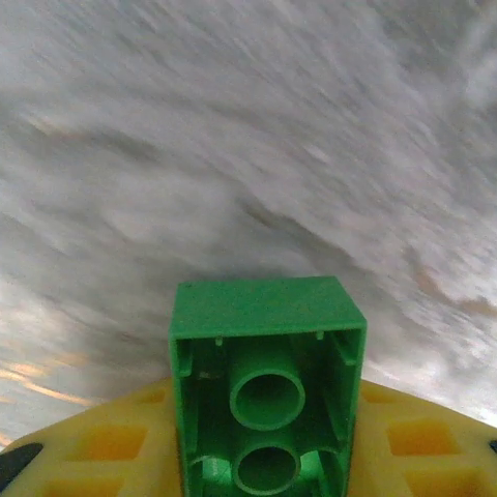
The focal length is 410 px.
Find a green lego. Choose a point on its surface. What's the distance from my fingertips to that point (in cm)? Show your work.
Where the fingertips would meet: pixel (261, 401), depth: about 9.3 cm
Green lego: pixel (267, 351), depth: about 7.2 cm
Forward = object depth - fingertip depth = 7.2 - 9.3 = -2.1 cm
Right of the fingertips: about 0.1 cm
Down from the fingertips: about -1.7 cm
Distance = sqrt(forward^2 + right^2 + down^2) = sqrt((-2.1)^2 + 0.1^2 + (-1.7)^2) = 2.7 cm
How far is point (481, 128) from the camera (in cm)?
8.5
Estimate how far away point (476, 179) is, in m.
0.09
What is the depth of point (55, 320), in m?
0.08
